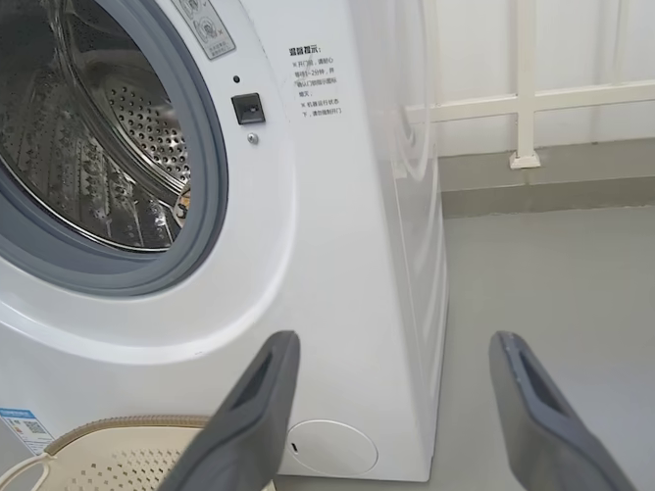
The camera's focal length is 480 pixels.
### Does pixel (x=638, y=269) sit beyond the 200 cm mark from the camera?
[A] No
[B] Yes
A

